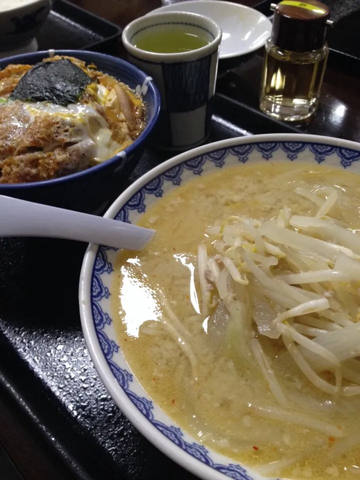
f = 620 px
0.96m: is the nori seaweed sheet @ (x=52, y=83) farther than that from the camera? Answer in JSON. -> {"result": false}
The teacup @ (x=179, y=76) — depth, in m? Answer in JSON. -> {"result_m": 0.443}
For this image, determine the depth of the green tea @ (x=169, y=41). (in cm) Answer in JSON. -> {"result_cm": 48.7}
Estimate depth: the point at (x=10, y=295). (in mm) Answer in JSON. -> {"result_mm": 387}
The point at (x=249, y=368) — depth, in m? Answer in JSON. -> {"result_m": 0.321}
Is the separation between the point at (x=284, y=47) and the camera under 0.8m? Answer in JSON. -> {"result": true}
